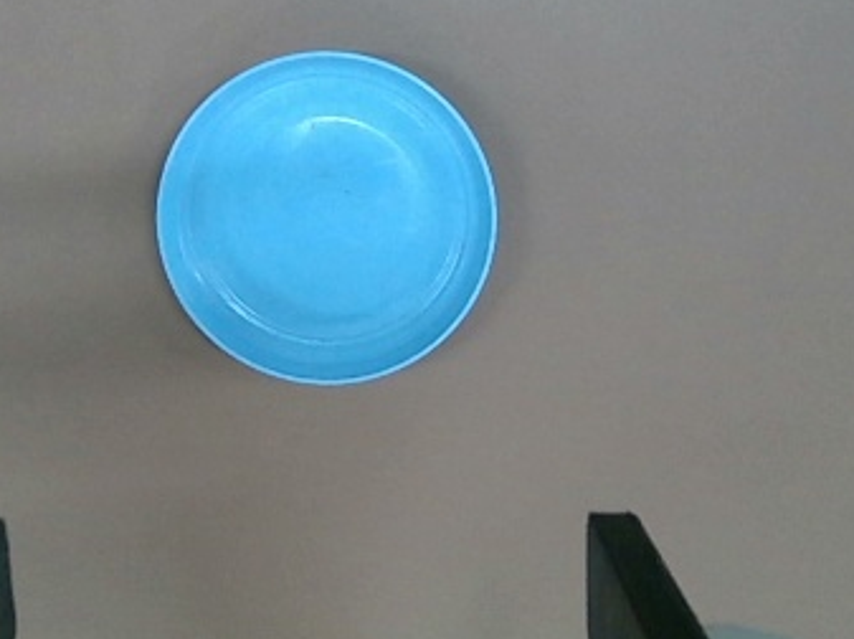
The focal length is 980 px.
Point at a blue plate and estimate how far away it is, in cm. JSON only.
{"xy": [328, 214], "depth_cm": 59.0}
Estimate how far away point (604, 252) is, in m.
0.60
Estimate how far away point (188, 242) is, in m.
0.58
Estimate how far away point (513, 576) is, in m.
0.63
